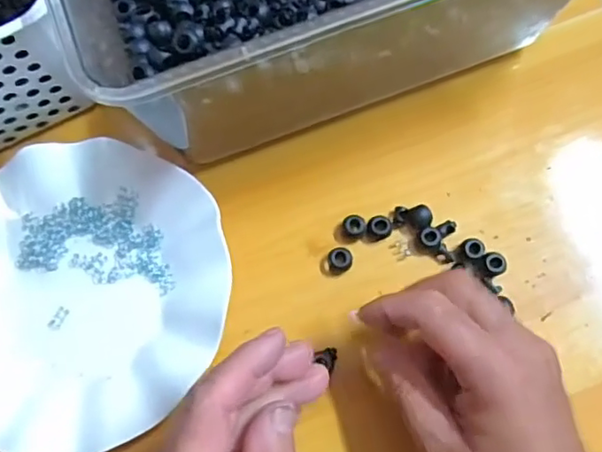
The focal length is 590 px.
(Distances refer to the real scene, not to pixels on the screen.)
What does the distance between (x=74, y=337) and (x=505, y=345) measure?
0.249 metres

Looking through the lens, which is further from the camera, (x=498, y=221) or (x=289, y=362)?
(x=498, y=221)

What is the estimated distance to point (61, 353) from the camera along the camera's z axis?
359mm

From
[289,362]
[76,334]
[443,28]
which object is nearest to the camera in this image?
[289,362]

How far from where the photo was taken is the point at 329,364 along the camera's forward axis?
345mm

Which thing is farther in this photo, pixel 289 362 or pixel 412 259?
pixel 412 259

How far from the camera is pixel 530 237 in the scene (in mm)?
373

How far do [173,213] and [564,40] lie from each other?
0.289 m

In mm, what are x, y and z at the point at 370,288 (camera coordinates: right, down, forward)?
(43, 39, 369)

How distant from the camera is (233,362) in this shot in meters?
0.250

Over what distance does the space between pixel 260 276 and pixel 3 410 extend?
164mm

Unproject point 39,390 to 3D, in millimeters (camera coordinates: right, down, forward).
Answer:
(-153, 96, 348)

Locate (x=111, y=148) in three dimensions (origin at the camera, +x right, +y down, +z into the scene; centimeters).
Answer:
(-11.9, -4.8, 37.2)

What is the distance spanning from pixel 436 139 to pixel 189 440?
0.814ft

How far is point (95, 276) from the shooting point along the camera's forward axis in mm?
371

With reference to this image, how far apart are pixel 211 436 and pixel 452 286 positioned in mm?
138

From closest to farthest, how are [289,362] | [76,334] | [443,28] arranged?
1. [289,362]
2. [443,28]
3. [76,334]

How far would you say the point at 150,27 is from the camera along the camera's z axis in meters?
0.345

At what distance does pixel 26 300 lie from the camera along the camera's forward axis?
36.7 centimetres

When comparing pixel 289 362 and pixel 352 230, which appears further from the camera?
pixel 352 230

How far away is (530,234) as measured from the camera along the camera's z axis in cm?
37.4

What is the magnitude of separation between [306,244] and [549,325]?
0.511 ft

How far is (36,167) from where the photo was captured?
378 millimetres
